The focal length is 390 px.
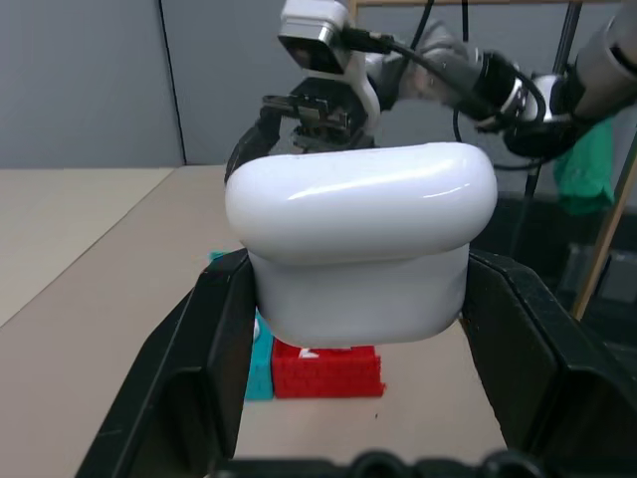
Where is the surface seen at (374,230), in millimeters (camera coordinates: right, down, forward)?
(10, -2, 72)

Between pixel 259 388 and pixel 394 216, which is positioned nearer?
pixel 394 216

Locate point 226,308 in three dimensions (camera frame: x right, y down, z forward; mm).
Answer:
(-17, 12, 71)

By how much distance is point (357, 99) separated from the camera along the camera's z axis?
0.298 metres

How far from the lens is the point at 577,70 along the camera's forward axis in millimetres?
339

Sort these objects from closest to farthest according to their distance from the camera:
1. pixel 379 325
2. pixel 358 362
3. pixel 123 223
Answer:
pixel 379 325
pixel 358 362
pixel 123 223

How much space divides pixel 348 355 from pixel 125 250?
0.310m

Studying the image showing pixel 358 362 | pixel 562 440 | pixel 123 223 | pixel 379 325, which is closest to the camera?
pixel 562 440

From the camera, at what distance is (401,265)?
83 mm

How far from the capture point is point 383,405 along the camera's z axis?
247mm

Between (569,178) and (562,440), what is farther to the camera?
(569,178)

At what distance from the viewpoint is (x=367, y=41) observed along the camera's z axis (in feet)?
0.826

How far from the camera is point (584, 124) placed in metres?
0.371

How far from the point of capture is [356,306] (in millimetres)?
87

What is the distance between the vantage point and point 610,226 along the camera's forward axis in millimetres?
1024

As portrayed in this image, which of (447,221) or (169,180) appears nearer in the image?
(447,221)

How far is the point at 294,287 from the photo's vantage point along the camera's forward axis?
85 mm

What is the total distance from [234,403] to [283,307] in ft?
0.075

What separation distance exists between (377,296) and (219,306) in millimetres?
34

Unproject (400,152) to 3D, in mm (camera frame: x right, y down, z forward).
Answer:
(16, -17, 75)

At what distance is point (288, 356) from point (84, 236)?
34.4 centimetres

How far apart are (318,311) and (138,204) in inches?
21.30
